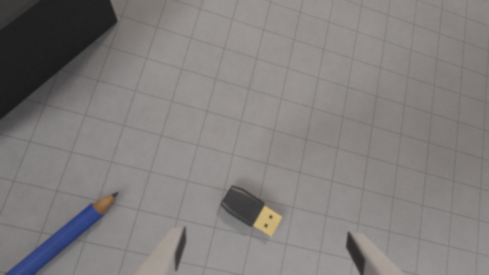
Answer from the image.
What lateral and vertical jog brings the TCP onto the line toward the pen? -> 9.4 centimetres left, then 1.6 centimetres down.
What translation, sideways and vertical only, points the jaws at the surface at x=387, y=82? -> 8.6 centimetres right, then 4.9 centimetres up.
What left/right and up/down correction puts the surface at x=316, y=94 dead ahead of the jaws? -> 3.6 centimetres right, then 4.3 centimetres up.
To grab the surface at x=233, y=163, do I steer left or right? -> Left.
